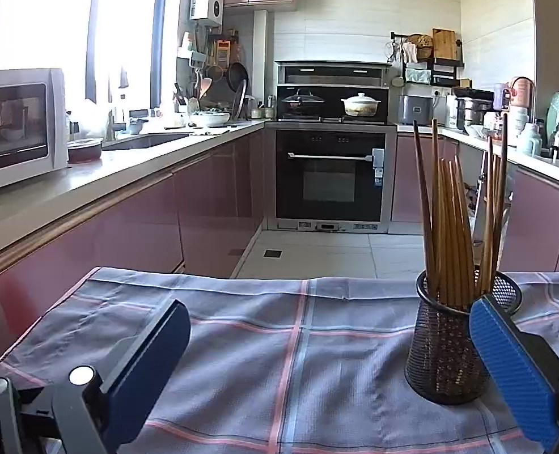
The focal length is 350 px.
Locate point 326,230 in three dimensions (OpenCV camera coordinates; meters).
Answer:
(0.343, 0.025, 2.559)

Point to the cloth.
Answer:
[304, 380]

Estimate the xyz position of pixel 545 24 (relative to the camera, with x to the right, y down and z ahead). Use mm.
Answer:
(1379, -1072, 1213)

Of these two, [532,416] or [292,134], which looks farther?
[292,134]

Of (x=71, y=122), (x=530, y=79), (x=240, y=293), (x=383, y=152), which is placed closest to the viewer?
(x=240, y=293)

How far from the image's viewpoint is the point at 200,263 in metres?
1.364

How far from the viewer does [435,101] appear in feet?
8.091

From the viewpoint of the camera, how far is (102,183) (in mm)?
699

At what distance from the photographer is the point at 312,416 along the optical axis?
252 mm

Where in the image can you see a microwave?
(9, 127)

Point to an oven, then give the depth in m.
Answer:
(333, 175), 2.404 m

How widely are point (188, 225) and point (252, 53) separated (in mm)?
2016

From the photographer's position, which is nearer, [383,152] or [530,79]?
[530,79]

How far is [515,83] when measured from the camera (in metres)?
1.404

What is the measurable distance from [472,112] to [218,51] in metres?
1.957

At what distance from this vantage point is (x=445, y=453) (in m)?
0.200

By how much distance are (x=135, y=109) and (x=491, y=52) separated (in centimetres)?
239.5

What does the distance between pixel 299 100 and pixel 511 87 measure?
1.443 m

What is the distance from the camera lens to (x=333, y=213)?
8.224ft

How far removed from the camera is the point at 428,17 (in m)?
2.337
